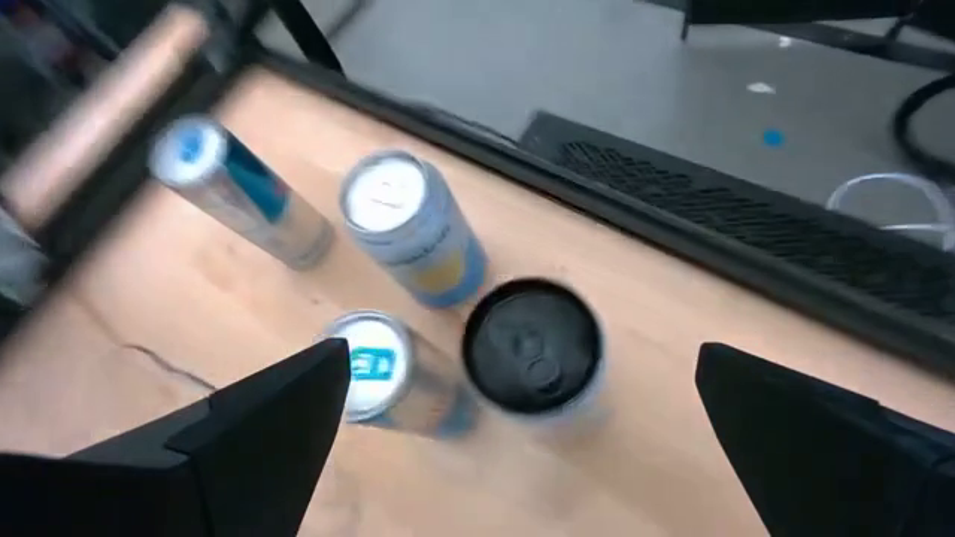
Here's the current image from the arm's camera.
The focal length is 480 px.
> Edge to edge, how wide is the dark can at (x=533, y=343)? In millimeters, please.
About 53 millimeters
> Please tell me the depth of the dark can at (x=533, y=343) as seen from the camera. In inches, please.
About 7.3 inches
